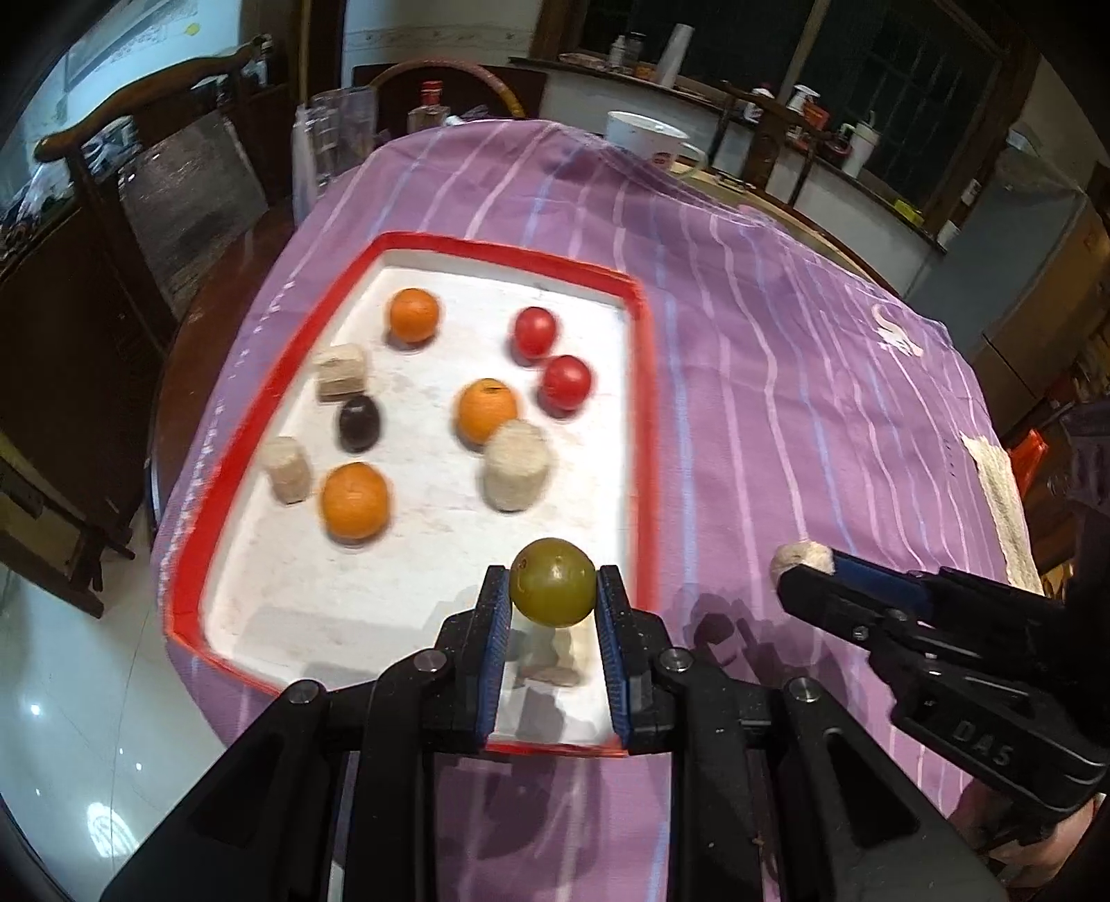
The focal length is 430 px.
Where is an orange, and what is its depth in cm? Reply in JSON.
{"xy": [488, 411], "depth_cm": 20.3}
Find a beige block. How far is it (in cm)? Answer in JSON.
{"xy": [340, 372], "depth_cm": 20.5}
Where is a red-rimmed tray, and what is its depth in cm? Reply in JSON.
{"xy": [642, 431], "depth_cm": 22.6}
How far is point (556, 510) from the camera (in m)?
0.211
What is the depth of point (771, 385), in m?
0.301
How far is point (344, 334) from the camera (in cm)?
24.7
